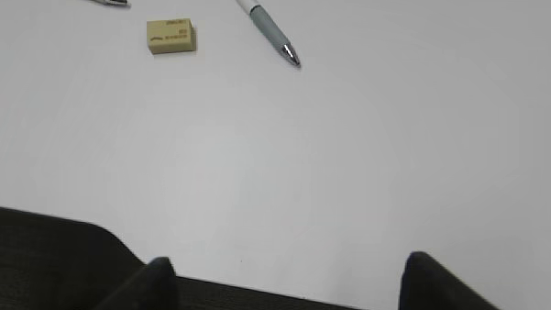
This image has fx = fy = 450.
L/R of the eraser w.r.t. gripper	left
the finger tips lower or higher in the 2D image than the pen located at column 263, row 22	lower
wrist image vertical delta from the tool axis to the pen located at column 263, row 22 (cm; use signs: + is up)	+5
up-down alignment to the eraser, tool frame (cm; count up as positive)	+4
